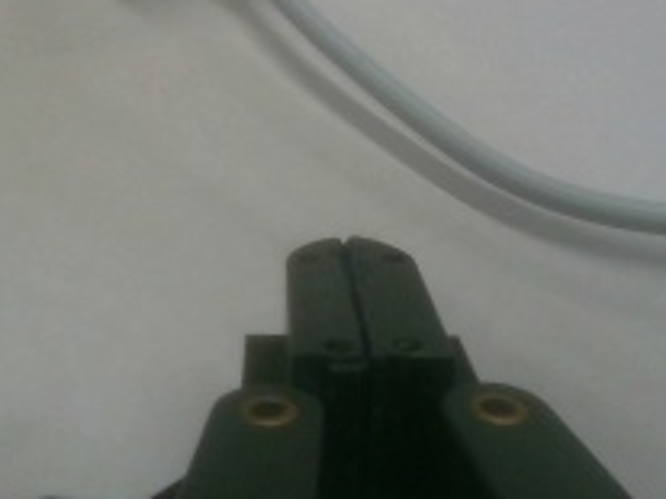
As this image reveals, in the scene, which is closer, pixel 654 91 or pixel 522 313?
pixel 522 313

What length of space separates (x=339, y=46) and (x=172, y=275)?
7.7 cm

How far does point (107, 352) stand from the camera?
5.86 inches

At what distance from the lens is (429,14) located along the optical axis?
0.209 metres

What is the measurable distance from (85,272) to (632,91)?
150 millimetres

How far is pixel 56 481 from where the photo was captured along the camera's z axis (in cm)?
13.4

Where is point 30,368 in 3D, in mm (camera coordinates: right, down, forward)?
(-65, 26, 146)

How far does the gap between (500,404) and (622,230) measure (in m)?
0.106

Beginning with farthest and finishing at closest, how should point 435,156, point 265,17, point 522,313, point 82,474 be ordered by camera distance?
point 265,17
point 435,156
point 522,313
point 82,474

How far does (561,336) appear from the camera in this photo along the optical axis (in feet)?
0.509

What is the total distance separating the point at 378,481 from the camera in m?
0.082

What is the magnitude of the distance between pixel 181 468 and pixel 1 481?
0.036 metres

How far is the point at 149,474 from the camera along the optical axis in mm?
136

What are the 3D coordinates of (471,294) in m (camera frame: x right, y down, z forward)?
(0.031, 0.010, 0.160)

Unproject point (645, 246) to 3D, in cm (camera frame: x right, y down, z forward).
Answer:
(7.2, -0.1, 16.6)

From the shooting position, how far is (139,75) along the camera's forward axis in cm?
19.3

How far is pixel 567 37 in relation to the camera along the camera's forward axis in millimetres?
205

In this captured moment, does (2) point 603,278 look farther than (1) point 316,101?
No

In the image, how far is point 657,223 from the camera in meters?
0.161

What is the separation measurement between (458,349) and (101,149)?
0.123 m

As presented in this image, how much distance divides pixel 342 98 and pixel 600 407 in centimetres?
10.0

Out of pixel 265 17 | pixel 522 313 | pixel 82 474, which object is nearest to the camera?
pixel 82 474

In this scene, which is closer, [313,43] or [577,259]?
[577,259]
